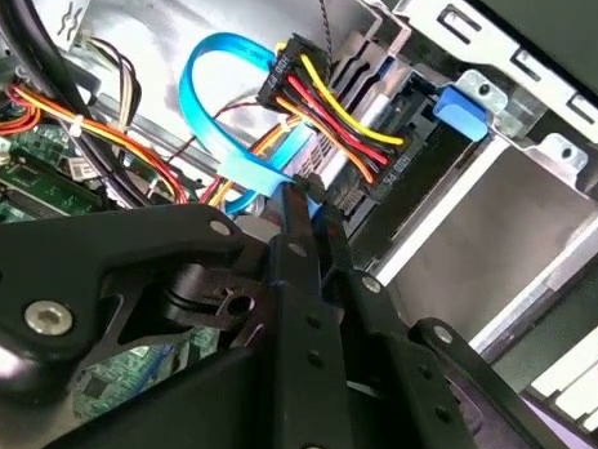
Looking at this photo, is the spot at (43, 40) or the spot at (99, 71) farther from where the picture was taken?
the spot at (99, 71)
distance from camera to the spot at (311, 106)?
16.4 cm
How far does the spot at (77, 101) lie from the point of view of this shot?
21.8 cm
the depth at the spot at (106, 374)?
37.8 cm
